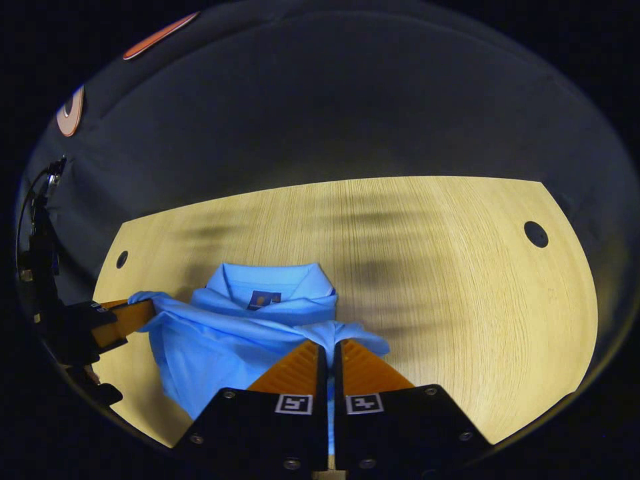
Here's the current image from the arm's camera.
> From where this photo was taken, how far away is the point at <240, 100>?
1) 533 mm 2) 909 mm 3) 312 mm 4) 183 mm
4
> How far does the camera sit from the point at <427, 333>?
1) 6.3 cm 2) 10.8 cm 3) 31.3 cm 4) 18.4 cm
4
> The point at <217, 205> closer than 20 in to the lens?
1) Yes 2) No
1
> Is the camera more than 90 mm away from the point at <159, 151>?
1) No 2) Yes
2
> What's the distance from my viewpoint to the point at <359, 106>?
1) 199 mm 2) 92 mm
1
